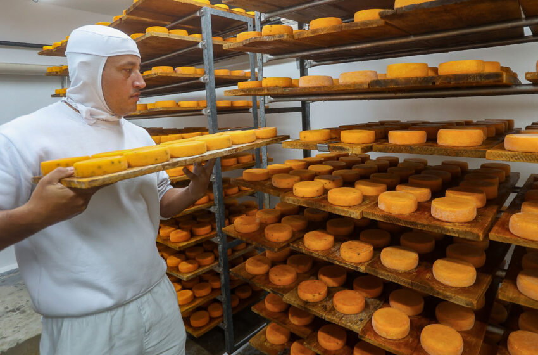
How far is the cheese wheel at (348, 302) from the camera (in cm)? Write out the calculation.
Endpoints: (332, 302), (365, 302)
True span ≈ 16.7 cm
Span in pixels = 365 - 332 = 33 px
Focal length ≈ 310 px
Distance = focal length · true span / span in pixels = 310 · 16.7 / 33 = 156.9 cm
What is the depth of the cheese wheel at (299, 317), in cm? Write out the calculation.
Endpoints: (287, 312), (312, 321)
True span ≈ 16.3 cm
Span in pixels = √((312 - 287)² + (321 - 312)²) = 27 px
Distance = focal length · true span / span in pixels = 310 · 16.3 / 27 = 187.1 cm
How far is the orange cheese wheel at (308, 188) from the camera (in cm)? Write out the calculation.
Endpoints: (292, 189), (324, 189)
True span ≈ 17.3 cm
Span in pixels = 324 - 292 = 32 px
Distance = focal length · true span / span in pixels = 310 · 17.3 / 32 = 167.6 cm
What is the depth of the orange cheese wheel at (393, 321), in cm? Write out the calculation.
Endpoints: (371, 323), (410, 323)
True span ≈ 17.9 cm
Span in pixels = 410 - 371 = 39 px
Distance = focal length · true span / span in pixels = 310 · 17.9 / 39 = 142.3 cm
